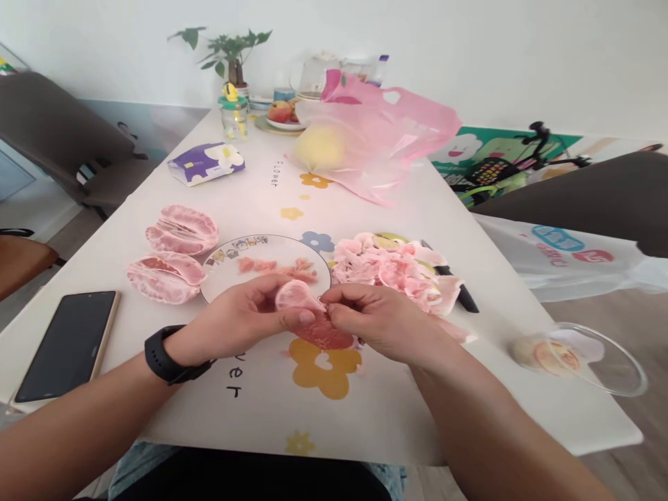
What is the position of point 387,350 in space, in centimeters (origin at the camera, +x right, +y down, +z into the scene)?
(4.2, 11.1, 19.9)

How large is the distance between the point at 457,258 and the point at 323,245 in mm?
255

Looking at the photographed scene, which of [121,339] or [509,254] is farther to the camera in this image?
[509,254]

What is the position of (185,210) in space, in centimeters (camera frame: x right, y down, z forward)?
(-24.2, -8.8, 30.8)

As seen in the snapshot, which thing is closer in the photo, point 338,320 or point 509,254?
point 338,320

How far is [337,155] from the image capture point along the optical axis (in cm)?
48.9

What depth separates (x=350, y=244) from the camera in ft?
1.311

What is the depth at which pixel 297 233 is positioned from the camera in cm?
44.3

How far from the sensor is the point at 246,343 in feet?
0.570

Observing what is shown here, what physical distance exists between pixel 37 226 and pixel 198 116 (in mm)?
1275

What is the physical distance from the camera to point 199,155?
17.71 inches

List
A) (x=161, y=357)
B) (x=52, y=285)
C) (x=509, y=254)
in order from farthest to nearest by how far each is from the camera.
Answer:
(x=509, y=254) > (x=52, y=285) > (x=161, y=357)

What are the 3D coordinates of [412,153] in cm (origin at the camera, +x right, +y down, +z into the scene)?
(14.4, -24.7, 47.5)

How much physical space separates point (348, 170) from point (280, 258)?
310mm

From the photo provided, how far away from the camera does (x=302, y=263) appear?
370 millimetres

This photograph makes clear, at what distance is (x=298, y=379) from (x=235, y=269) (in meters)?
0.216

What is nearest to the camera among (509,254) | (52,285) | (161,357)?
(161,357)

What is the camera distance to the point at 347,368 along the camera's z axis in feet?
0.973

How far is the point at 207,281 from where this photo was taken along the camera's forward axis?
0.282 m

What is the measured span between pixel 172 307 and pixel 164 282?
0.058 m

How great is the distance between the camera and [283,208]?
48.2 centimetres

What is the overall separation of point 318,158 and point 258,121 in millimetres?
514

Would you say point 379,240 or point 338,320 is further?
point 379,240
